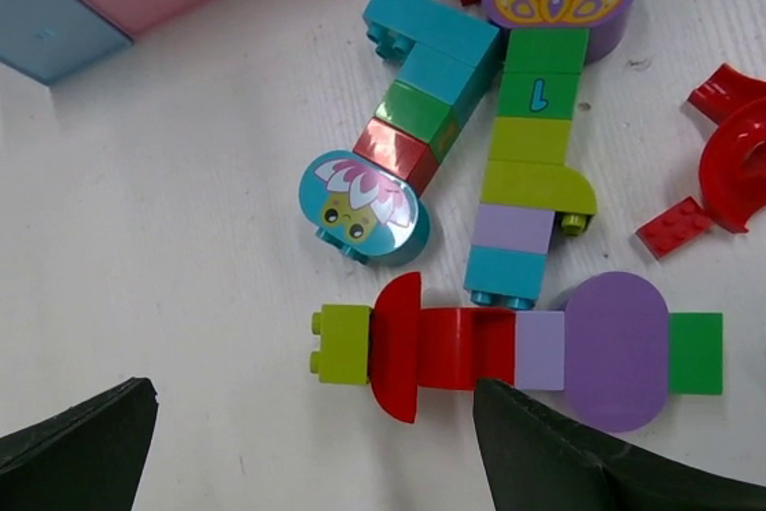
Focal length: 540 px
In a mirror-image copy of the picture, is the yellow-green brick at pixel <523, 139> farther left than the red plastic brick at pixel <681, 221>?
no
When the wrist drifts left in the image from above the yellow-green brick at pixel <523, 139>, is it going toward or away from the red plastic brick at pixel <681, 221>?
away from
